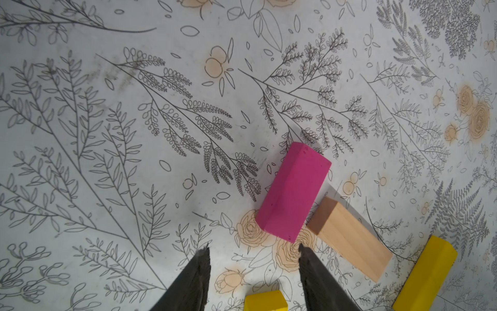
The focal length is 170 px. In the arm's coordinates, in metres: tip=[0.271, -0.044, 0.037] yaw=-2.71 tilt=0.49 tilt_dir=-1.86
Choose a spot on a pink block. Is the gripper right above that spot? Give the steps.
Pink block: pixel (283, 212)
Where the gripper would land: (236, 228)
Error right in the image ≈ 0.028 m
Error up in the image ≈ 0.013 m
Image right, in the arm's axes = (cos(yaw), sin(yaw)) = (cos(-2.71), sin(-2.71)) = (-0.908, -0.418)
Image up, in the arm's axes = (-sin(yaw), cos(yaw)) = (0.418, -0.908)
Move = error right × image right + error up × image up = 0.028 × (-0.908, -0.418) + 0.013 × (0.418, -0.908) = (-0.020, -0.024) m
Goal = tip + move = (0.271, -0.044) + (-0.020, -0.024) = (0.251, -0.068) m
Distance to move = √((-0.020)² + (-0.024)²) = 0.031 m
Lined up (within 0.02 m)? 0.031 ≥ 0.02, so no
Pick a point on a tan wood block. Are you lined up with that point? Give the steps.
Tan wood block: pixel (334, 224)
Where the gripper would land: (236, 228)
Error right in the image ≈ 0.073 m
Error up in the image ≈ -0.002 m
Image right, in the arm's axes = (cos(yaw), sin(yaw)) = (cos(-2.71), sin(-2.71)) = (-0.908, -0.418)
Image up, in the arm's axes = (-sin(yaw), cos(yaw)) = (0.418, -0.908)
Move = error right × image right + error up × image up = 0.073 × (-0.908, -0.418) + (-0.002) × (0.418, -0.908) = (-0.067, -0.029) m
Goal = tip + move = (0.271, -0.044) + (-0.067, -0.029) = (0.204, -0.073) m
Distance to move = √((-0.067)² + (-0.029)²) = 0.073 m
Lined up (within 0.02 m)? 0.073 ≥ 0.02, so no
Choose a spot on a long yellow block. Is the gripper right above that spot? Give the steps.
Long yellow block: pixel (416, 296)
Where the gripper would land: (236, 228)
Error right in the image ≈ 0.194 m
Error up in the image ≈ -0.099 m
Image right, in the arm's axes = (cos(yaw), sin(yaw)) = (cos(-2.71), sin(-2.71)) = (-0.908, -0.418)
Image up, in the arm's axes = (-sin(yaw), cos(yaw)) = (0.418, -0.908)
Move = error right × image right + error up × image up = 0.194 × (-0.908, -0.418) + (-0.099) × (0.418, -0.908) = (-0.218, 0.009) m
Goal = tip + move = (0.271, -0.044) + (-0.218, 0.009) = (0.053, -0.035) m
Distance to move = √((-0.218)² + 0.009²) = 0.218 m
Lined up (within 0.02 m)? 0.218 ≥ 0.02, so no
